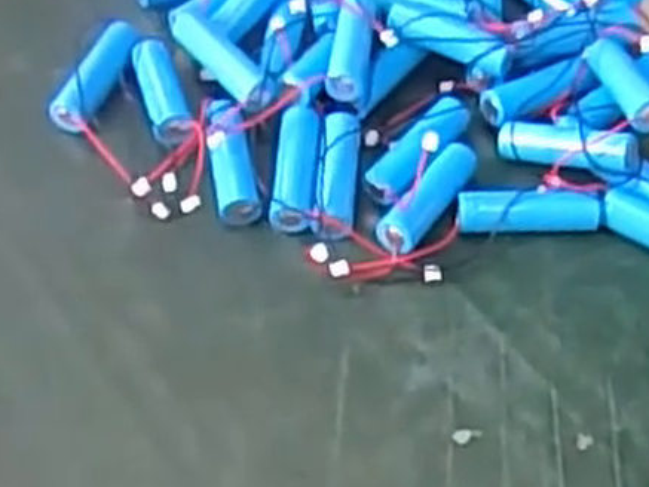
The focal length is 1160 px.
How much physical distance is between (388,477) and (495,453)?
3.3cm

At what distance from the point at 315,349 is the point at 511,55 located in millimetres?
140

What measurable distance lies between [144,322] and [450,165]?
117mm

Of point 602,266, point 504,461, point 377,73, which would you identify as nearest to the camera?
point 504,461

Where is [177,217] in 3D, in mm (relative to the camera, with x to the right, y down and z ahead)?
(-50, -9, 399)

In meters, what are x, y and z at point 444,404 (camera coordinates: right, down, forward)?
(0.037, 0.050, 0.359)

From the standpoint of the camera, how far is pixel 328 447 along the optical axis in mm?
351

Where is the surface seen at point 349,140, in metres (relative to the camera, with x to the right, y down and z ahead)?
(0.009, -0.037, 0.415)

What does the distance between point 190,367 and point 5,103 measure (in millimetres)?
137

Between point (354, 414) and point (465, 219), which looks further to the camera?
point (465, 219)

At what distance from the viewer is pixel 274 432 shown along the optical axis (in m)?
0.352

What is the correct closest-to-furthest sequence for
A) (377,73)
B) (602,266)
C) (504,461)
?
(504,461), (602,266), (377,73)

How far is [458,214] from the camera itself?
0.397 m

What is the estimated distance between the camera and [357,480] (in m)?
0.344

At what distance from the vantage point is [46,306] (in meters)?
0.380

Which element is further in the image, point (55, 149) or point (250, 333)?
point (55, 149)

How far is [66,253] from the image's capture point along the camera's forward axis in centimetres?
39.2

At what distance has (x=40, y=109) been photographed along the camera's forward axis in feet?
1.419

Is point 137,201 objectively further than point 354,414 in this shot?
Yes

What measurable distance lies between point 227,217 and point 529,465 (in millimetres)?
132

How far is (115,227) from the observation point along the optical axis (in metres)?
0.399

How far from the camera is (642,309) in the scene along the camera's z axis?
1.250 ft

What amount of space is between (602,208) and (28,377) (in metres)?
0.196
